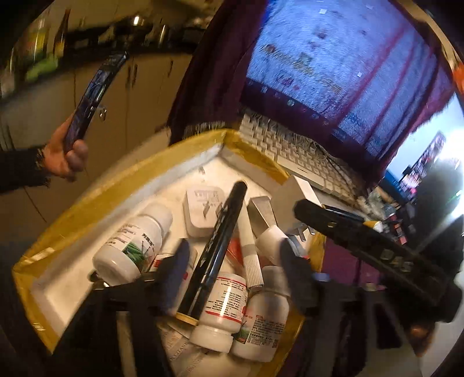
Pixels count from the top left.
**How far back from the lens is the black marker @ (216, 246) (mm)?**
Around 129 mm

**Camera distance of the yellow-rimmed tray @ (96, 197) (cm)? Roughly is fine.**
Around 11 cm

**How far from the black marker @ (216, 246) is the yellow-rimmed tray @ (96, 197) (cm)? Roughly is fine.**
Around 10 cm

